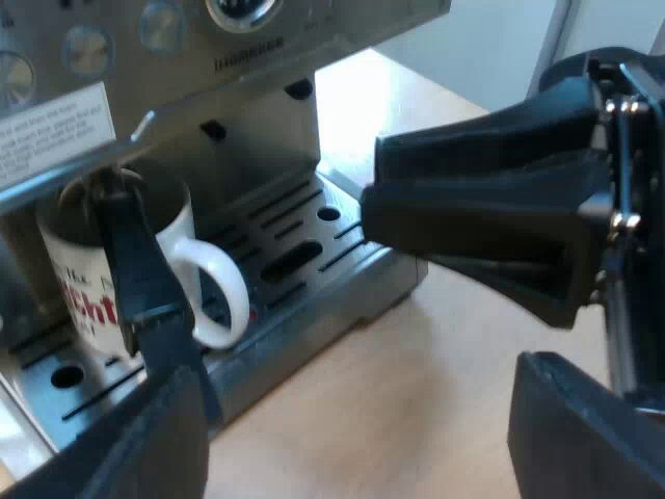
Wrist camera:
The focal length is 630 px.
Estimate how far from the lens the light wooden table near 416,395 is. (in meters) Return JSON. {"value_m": 0.455}
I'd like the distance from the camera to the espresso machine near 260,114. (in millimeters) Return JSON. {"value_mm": 458}
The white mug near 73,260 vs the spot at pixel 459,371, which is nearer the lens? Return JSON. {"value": "white mug near 73,260"}
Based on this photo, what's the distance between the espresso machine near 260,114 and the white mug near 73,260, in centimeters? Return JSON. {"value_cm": 18.5}
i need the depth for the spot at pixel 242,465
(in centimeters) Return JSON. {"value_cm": 40.8}
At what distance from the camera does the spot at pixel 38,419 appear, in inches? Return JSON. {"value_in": 14.1}
